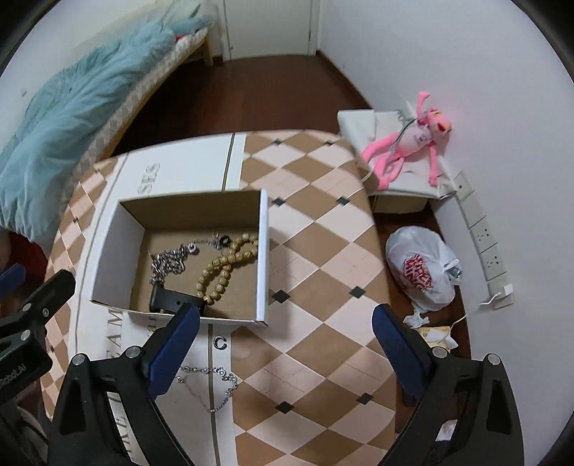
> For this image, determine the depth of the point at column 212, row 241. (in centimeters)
25.7cm
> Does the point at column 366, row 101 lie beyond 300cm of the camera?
nope
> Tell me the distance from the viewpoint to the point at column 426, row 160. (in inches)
25.3in
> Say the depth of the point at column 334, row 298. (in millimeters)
231mm
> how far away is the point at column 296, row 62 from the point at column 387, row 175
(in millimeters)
1753mm
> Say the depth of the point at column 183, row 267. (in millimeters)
240mm
